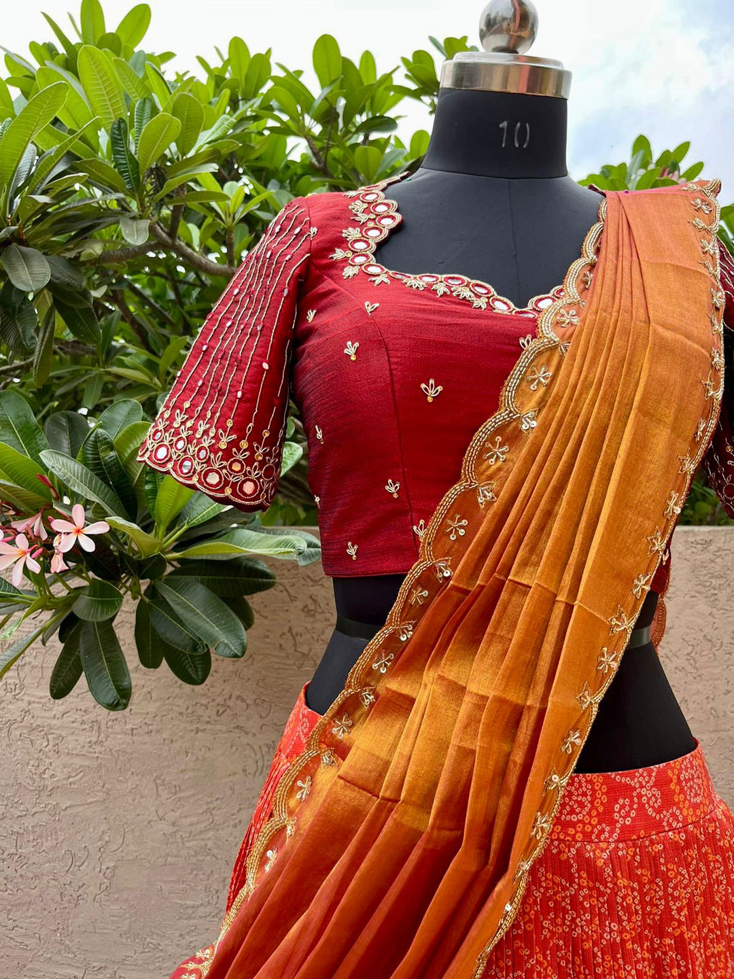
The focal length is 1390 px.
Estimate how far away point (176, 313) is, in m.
1.895
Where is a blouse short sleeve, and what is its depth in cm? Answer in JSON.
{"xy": [238, 377], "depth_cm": 109.6}
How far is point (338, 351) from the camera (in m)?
1.059
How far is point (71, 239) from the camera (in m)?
1.489
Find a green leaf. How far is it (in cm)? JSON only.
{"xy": [248, 545], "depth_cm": 142.9}
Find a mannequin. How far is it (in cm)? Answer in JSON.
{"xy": [522, 258], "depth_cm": 109.2}
